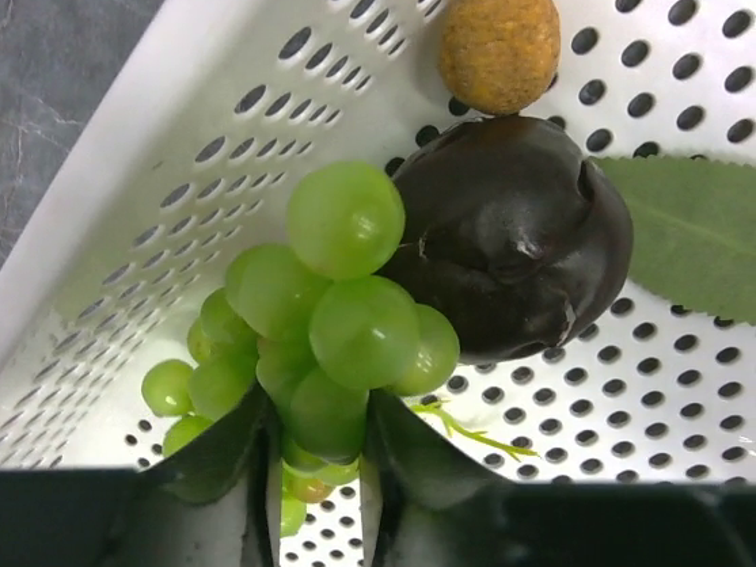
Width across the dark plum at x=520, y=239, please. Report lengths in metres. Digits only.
0.052

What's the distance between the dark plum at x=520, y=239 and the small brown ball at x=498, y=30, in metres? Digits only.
0.047

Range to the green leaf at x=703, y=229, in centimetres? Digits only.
13.7

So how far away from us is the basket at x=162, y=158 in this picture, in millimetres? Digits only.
80

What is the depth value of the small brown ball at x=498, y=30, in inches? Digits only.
4.3

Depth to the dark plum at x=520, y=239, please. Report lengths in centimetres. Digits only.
9.9

